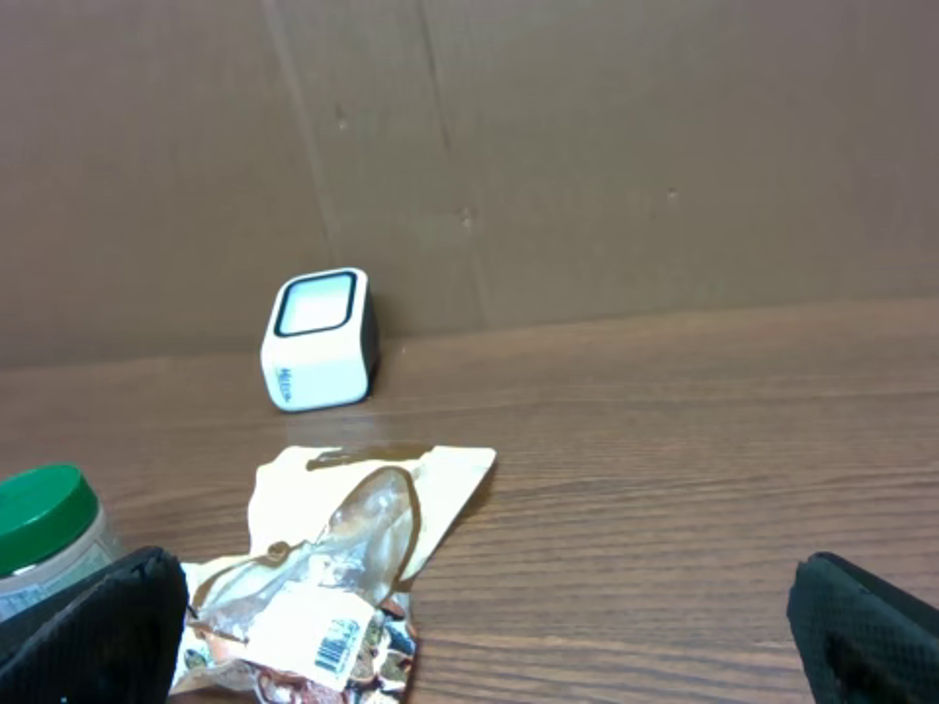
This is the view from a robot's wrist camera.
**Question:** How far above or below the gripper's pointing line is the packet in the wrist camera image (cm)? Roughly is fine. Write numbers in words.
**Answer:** Seventeen centimetres down.

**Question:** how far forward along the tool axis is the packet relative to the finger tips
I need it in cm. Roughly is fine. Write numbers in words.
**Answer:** Thirteen centimetres.

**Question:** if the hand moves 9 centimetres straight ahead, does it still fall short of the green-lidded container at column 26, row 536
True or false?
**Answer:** True.

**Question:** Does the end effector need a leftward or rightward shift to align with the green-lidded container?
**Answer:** Left.

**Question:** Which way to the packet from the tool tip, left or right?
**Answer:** Left.

